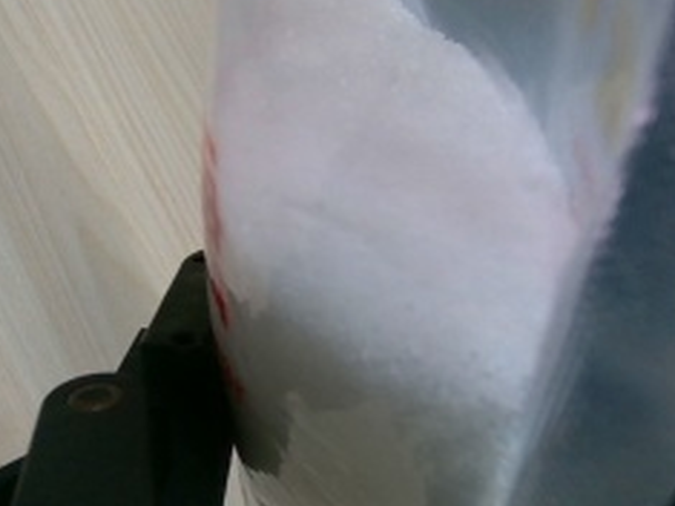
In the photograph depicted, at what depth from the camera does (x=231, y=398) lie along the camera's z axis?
0.082 meters

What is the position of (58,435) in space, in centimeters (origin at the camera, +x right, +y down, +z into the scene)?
(-2.9, 1.9, 6.4)

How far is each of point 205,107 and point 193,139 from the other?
0.024m

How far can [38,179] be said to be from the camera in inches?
9.47

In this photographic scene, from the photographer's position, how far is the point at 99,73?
0.951 ft

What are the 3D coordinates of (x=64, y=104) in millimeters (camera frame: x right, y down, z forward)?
(-119, -64, 265)

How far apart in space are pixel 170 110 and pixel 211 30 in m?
0.091

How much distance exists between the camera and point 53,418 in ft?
0.219

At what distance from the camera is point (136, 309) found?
10.04 inches

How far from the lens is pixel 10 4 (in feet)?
0.861

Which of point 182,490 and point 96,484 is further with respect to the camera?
point 182,490

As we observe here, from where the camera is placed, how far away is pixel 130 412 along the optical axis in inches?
2.70

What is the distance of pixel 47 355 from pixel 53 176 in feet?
0.245

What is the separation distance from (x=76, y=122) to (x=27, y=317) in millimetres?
97

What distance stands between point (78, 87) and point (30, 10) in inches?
1.54

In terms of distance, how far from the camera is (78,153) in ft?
0.858

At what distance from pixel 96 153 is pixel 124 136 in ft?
0.073

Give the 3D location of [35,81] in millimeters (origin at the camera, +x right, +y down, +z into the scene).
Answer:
(-128, -72, 257)

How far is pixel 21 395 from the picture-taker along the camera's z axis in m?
0.202
